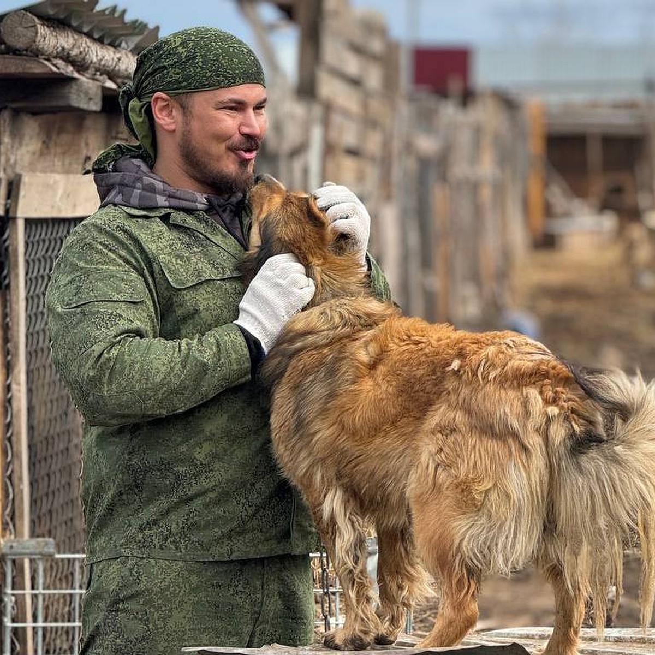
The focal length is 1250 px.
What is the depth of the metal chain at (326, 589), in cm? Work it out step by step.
Opposite edges: (323, 548), (325, 632)
True size ~ 26.8 cm
Size in the image = sqrt((325 - 323)**2 + (632 - 548)**2) = 84 px
Depth = focal length * true size / size in the image = 1250 * 26.8 / 84 = 398.8 cm
